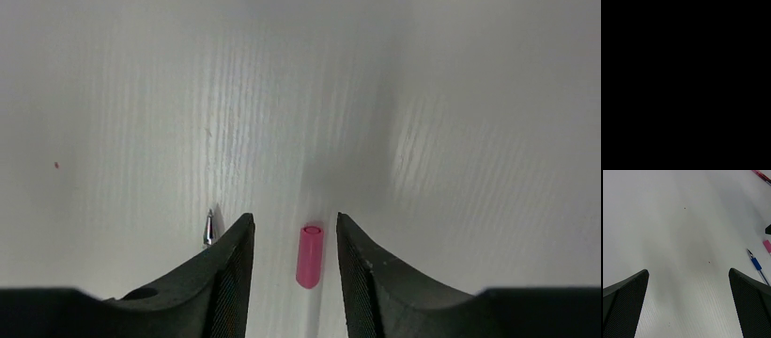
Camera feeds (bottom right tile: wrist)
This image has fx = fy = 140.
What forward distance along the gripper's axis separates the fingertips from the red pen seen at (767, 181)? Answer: approx. 12.3 in
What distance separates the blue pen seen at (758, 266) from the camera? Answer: approx. 12.1 in
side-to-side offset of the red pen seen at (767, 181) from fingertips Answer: 8.6 in to the right
